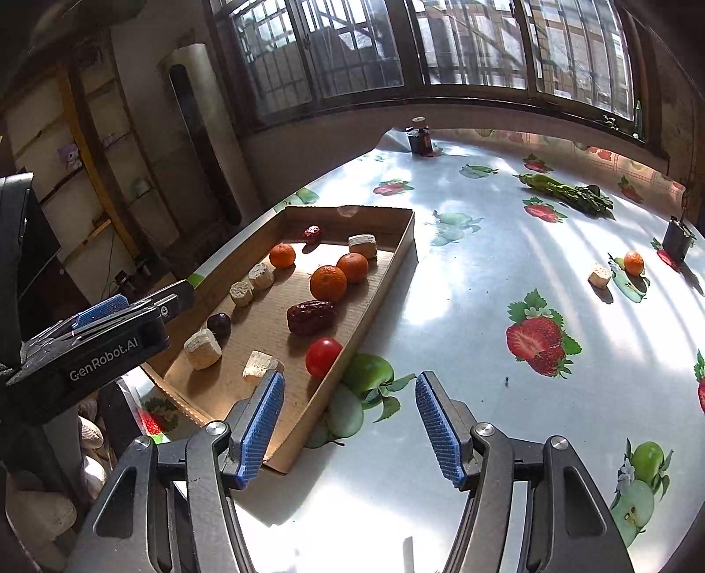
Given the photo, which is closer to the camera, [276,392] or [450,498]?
[276,392]

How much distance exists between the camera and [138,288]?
1.315 meters

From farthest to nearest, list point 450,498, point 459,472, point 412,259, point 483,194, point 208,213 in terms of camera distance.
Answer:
point 208,213 → point 483,194 → point 412,259 → point 450,498 → point 459,472

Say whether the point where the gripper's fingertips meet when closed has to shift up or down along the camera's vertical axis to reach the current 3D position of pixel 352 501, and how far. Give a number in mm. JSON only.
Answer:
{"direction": "down", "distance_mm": 88}

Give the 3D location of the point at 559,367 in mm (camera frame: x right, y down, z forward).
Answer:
(168, 50, 163)

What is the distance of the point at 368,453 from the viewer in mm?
160

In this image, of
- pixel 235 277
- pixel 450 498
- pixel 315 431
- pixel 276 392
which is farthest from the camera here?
pixel 235 277

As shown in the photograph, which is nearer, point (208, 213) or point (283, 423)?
point (283, 423)

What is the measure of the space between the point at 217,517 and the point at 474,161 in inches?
26.58

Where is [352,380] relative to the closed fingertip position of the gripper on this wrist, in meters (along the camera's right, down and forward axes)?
(0.002, 0.022, 0.074)

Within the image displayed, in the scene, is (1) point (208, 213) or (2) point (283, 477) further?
(1) point (208, 213)

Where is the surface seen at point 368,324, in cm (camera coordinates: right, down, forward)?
(1.7, 1.7, 22.5)

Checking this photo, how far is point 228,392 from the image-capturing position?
8.41 inches

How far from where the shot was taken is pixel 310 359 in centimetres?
19.7

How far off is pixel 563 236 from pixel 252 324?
0.400 m

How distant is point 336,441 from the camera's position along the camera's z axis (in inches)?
6.71

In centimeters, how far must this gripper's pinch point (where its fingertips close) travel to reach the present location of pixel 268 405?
4.7

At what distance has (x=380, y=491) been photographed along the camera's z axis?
5.50 inches

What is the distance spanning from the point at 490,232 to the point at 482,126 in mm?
1057

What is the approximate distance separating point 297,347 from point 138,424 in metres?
0.171

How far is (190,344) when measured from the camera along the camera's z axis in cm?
22.2

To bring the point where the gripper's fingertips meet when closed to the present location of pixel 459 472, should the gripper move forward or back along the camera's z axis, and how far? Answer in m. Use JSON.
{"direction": "back", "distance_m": 0.067}

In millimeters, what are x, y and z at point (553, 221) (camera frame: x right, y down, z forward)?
(296, -119, 294)

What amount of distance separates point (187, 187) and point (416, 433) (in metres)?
2.034

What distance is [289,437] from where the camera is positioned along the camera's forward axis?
14.5 cm

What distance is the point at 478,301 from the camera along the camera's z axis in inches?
9.07

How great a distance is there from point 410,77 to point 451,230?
132.0 centimetres
